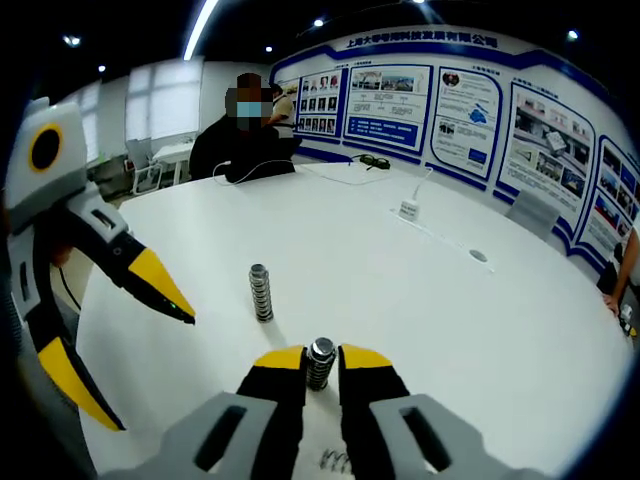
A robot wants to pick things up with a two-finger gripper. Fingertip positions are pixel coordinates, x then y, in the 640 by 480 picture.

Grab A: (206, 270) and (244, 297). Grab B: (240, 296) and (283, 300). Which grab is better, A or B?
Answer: B

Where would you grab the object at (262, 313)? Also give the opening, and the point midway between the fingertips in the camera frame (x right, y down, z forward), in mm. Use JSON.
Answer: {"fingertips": [[239, 283], [287, 311]], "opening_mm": 54, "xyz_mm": [-52, 42, 169]}

